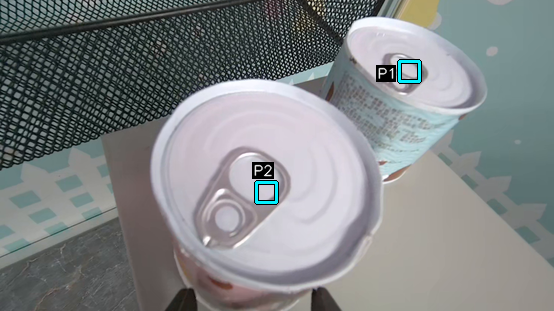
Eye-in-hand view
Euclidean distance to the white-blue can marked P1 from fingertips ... 5.1 inches
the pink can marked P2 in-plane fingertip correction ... Right: 0.2 inches, up: 1.8 inches
